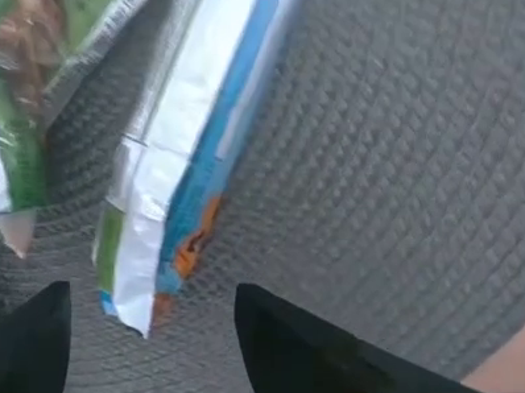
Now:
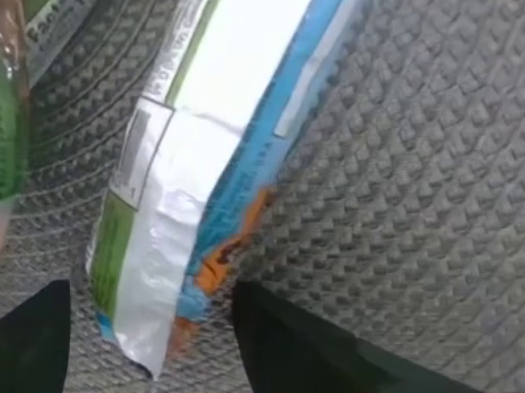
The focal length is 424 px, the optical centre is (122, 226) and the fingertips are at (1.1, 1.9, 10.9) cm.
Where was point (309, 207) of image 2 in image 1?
[253, 208]
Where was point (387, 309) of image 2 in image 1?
[318, 284]
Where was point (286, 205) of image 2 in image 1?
[236, 207]
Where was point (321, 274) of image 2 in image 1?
[268, 260]
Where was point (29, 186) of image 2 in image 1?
[47, 200]
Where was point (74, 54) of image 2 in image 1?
[77, 104]
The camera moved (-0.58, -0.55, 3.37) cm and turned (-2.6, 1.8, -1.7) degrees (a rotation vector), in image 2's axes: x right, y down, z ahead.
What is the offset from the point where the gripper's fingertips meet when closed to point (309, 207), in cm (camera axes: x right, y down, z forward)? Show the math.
Match in image 1: (253, 208)
Lens distortion: small
Corrected for the turn = (253, 208) rotated by (2.6, -1.8, 1.7) degrees = (240, 193)
Disparity in x = 240 - 309 = -69 px
Pixels from centre = 240 - 122 = 118 px
Depth = (focal length * move right - pixels from centre * move ahead) / disparity = (424 * (-0.58) - 118 * 3.37) / (-69) = (-245.92 - 397.66) / (-69) = -643.58 / (-69) = 9.3 cm
Right of the camera = (x - centre x) * depth / focal length = (309 - 122) * 9.3 / 424 = 4.1 cm
Down from the camera = (y - centre y) * depth / focal length = (207 - 226) * 9.3 / 424 = -0.4 cm
Offset = (right, down, depth) - fingertips = (4.1, -0.4, 9.3) - (1.1, 1.9, 10.9) = (3.0, -2.3, -1.6) cm
Between the fingers? no
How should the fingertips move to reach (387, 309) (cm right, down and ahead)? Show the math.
Match in image 1: (318, 284)
Lens distortion: small
Corrected for the turn = (318, 284) rotated by (2.6, -1.8, 1.7) degrees = (300, 269)
Disparity in x = 300 - 387 = -87 px
Pixels from centre = 300 - 122 = 178 px
Depth = (focal length * move right - pixels from centre * move ahead) / disparity = (424 * (-0.58) - 178 * 3.37) / (-87) = (-245.92 - 599.86) / (-87) = -845.78 / (-87) = 9.7 cm
Right of the camera = (x - centre x) * depth / focal length = (387 - 122) * 9.7 / 424 = 6.1 cm
Down from the camera = (y - centre y) * depth / focal length = (309 - 226) * 9.7 / 424 = 1.9 cm
Offset = (right, down, depth) - fingertips = (6.1, 1.9, 9.7) - (1.1, 1.9, 10.9) = (5.0, 0.0, -1.2) cm
Between the fingers? no
